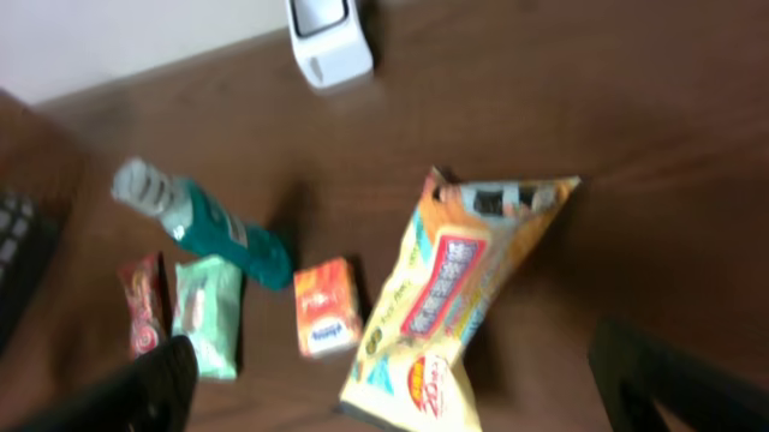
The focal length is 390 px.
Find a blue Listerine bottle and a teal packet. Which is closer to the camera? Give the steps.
Blue Listerine bottle: at (209, 233), depth ~ 29.5 cm
Teal packet: at (207, 313), depth ~ 36.8 cm
Compare the depths: 29.5 < 36.8
Answer: blue Listerine bottle
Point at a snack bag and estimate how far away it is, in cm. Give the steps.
Location: (327, 295)
Opposite edges: (319, 266), (332, 351)
Span in pixels = sqrt((332 - 319)**2 + (351 - 266)**2) = 86 px
True span ~ 7.4 cm
Depth = focal length * true span / span in pixels = 390 * 7.4 / 86 = 33.6 cm
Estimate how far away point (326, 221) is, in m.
0.40
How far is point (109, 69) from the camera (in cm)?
72.7
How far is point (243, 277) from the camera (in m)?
0.41
